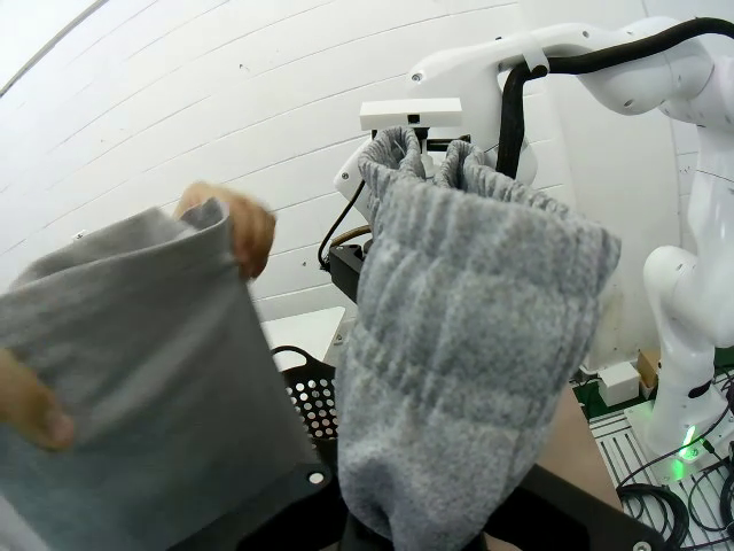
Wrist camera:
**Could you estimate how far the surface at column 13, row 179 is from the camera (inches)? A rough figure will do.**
Maybe 72in.

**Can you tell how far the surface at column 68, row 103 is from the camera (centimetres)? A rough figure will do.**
167cm, roughly.

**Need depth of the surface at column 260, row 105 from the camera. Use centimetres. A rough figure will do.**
About 162cm from the camera.

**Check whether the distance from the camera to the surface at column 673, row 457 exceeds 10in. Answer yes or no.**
Yes.

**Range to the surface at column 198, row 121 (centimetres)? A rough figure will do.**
Roughly 167cm.

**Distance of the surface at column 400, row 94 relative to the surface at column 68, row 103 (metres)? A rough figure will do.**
My estimate is 1.76m.

